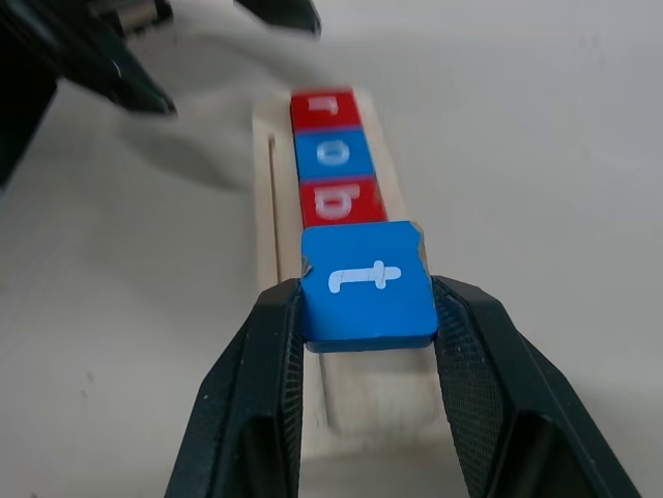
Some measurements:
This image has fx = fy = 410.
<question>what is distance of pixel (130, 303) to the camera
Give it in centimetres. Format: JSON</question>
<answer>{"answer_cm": 14.5}</answer>
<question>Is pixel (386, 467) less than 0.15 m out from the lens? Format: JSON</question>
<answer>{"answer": true}</answer>
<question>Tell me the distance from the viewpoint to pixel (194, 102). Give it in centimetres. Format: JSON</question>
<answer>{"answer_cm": 21.0}</answer>
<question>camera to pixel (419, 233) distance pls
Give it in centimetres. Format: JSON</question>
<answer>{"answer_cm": 10.5}</answer>
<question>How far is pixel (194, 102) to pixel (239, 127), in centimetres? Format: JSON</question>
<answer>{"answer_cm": 3.2}</answer>
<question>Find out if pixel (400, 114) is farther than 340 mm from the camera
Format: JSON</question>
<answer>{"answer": false}</answer>
